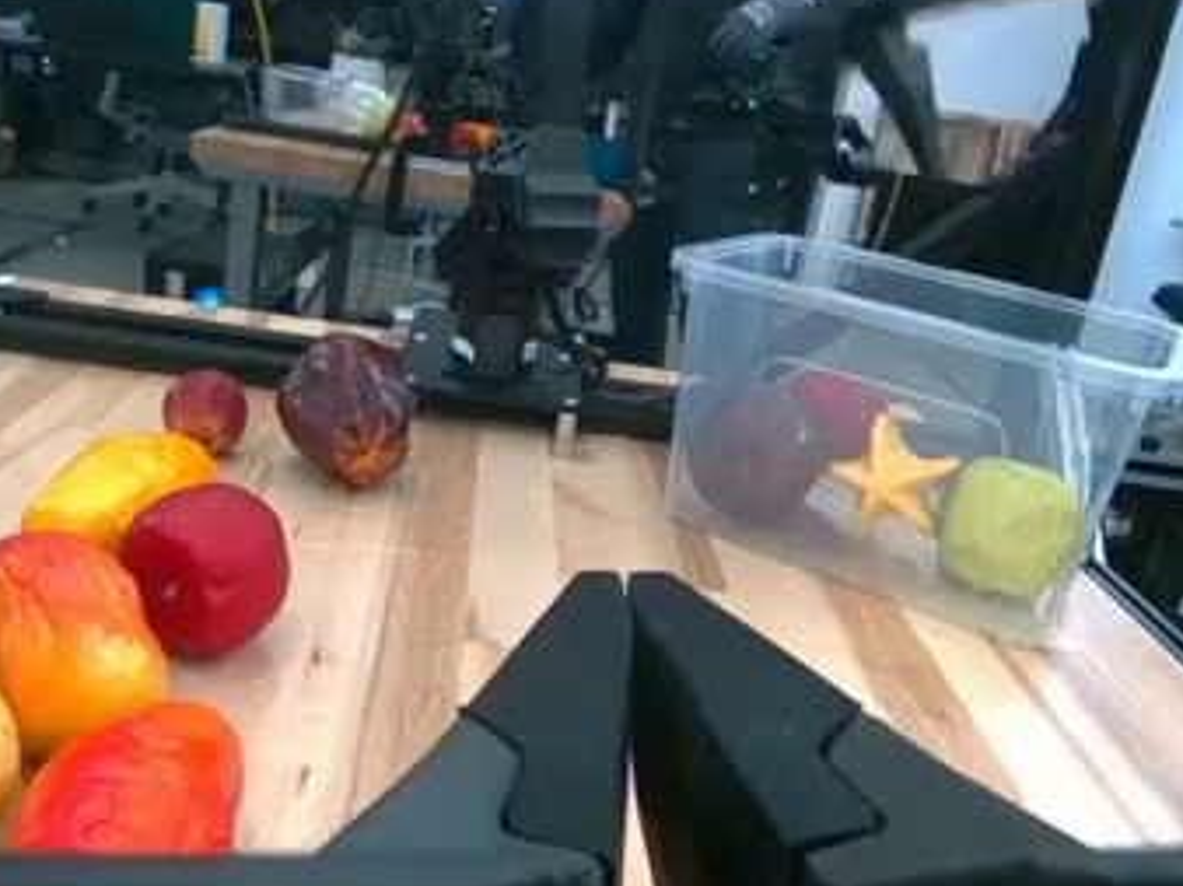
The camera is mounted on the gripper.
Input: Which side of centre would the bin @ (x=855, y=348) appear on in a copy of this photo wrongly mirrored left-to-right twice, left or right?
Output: Right
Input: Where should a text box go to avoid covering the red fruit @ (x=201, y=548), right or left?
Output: Right
